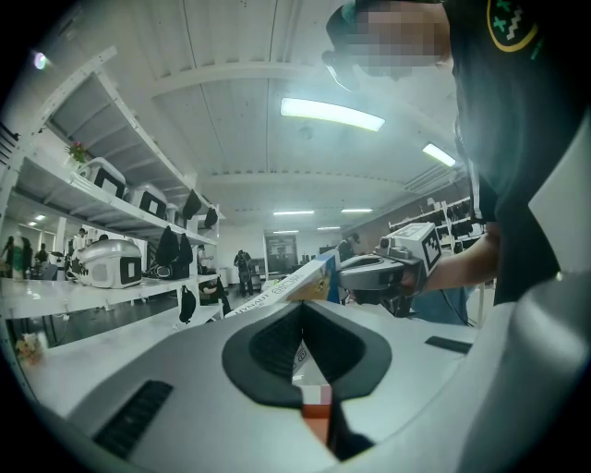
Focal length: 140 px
- 3 m — is point (223, 138) closer than that to the camera? (Y/N)
- Y
- 0.099 m — is point (372, 286) closer than that to the camera? (Y/N)
- N
- 6 m — is point (402, 212) closer than that to the camera? (Y/N)
- Y
- 1 m — is point (306, 158) closer than that to the camera? (Y/N)
- N
- 6 m — is point (223, 246) closer than that to the camera? (Y/N)
- Y
- 3 m — is point (276, 209) closer than that to the camera? (Y/N)
- N
- How far is point (317, 114) from where the picture was taken? Reply in plain English.
- About 1.16 m.
- Based on this photo, what's the distance between point (276, 209) and point (223, 246)? Reply in plain English.
- Roughly 2.22 m in a straight line.
